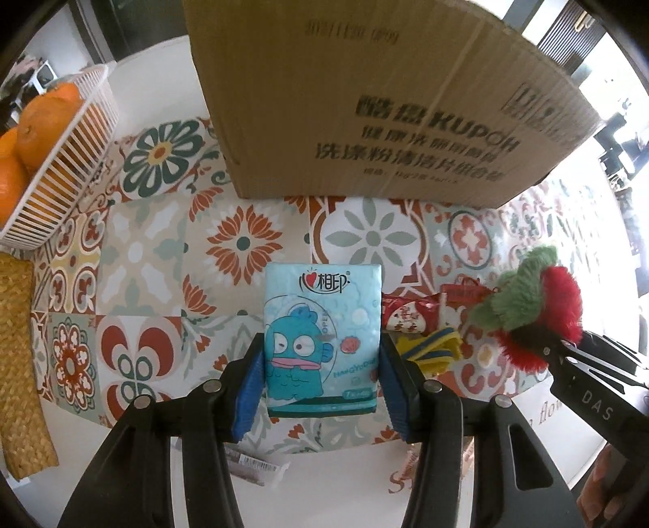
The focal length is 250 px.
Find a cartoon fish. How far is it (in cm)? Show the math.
Pixel: (296, 351)
Edges: (264, 354), (333, 350)
Apparent size = √((333 - 264)² + (354 - 350)²) = 69 px
True size ≈ 2.9 cm
Distance from the camera = focal length · true size / apparent size = 250 · 2.9 / 69 = 10.5 cm
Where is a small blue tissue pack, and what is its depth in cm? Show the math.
Pixel: (321, 310)
Edges: (264, 339), (378, 342)
Apparent size = √((378 - 264)² + (342 - 339)²) = 114 px
True size ≈ 4.9 cm
Distance from the camera = focal length · true size / apparent size = 250 · 4.9 / 114 = 10.7 cm
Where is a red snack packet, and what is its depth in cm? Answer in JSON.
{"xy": [409, 316], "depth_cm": 15.0}
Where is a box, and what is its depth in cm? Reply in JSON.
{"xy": [429, 100], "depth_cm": 8.2}
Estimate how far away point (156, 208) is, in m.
0.169
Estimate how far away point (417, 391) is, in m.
0.074
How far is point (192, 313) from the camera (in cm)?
15.5
